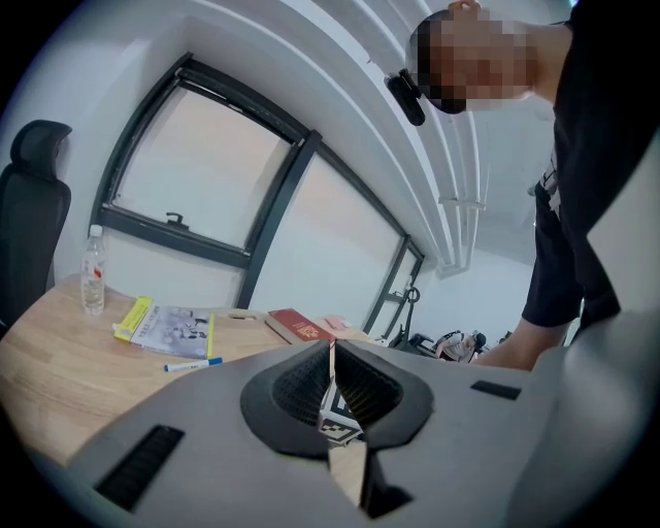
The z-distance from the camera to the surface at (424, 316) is 2888 mm.
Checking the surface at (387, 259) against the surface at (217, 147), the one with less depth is the surface at (217, 147).
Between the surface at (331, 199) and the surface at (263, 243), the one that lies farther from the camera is the surface at (331, 199).
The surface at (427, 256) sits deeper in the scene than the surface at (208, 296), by 1753 mm.
